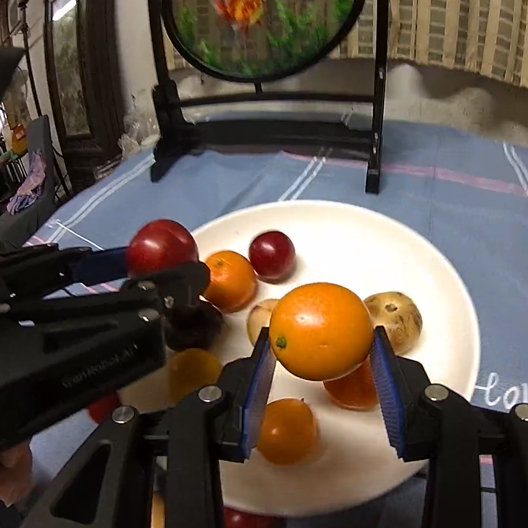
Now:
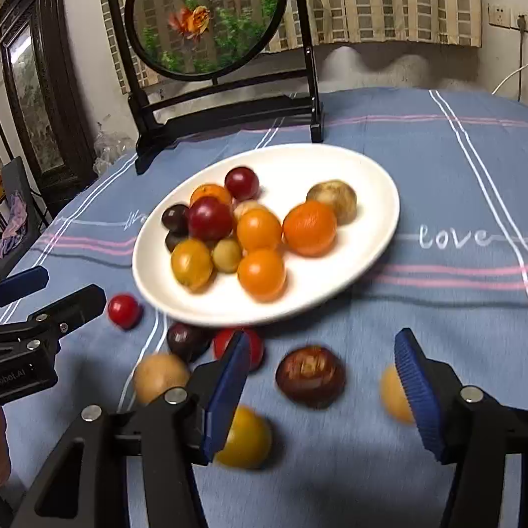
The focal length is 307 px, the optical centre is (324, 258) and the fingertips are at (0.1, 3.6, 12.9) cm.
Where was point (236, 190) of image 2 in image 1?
[263, 265]
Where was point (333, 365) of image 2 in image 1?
out of view
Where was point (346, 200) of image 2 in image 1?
[409, 332]
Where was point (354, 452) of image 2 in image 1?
out of view
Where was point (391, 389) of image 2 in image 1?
out of view
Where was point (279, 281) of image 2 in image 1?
[306, 451]
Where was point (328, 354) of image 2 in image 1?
out of view
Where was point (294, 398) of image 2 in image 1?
out of view
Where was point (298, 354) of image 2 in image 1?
out of view
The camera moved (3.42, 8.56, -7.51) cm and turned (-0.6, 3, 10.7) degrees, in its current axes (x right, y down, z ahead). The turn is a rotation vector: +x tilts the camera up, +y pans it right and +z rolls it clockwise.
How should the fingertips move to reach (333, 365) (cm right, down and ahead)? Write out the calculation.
Match in image 1: out of view, so can't triangulate
Depth by eye ≈ 17.1 cm
Right of the camera ≈ 0.5 cm
Down from the camera ≈ 6.3 cm
Offset = (right, down, depth) - fingertips = (0.5, 6.3, 17.1) - (0.1, 3.6, 12.9) = (0.4, 2.7, 4.2) cm
Between the fingers? no
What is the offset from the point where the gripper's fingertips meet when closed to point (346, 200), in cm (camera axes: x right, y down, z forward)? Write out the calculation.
Match in image 1: (409, 332)
Lens distortion: small
Corrected for the turn = (409, 332) rotated by (0.6, -3, -10.7) degrees = (404, 312)
Parallax in y = 312 - 200 = 112 px
Pixels from centre = 312 - 258 = 54 px
Depth = (focal length * move down - pixels from centre * move ahead) / parallax = (307 * 8.56 - 54 * (-7.51)) / 112 = (2627.92 - (-405.54)) / 112 = 3033.46 / 112 = 27.1 cm
Right of the camera = (x - centre x) * depth / focal length = (346 - 324) * 27.1 / 307 = 1.9 cm
Down from the camera = (y - centre y) * depth / focal length = (200 - 258) * 27.1 / 307 = -5.1 cm
Offset = (right, down, depth) - fingertips = (1.9, -5.1, 27.1) - (0.1, 3.6, 12.9) = (1.8, -8.7, 14.2) cm
Between the fingers? no
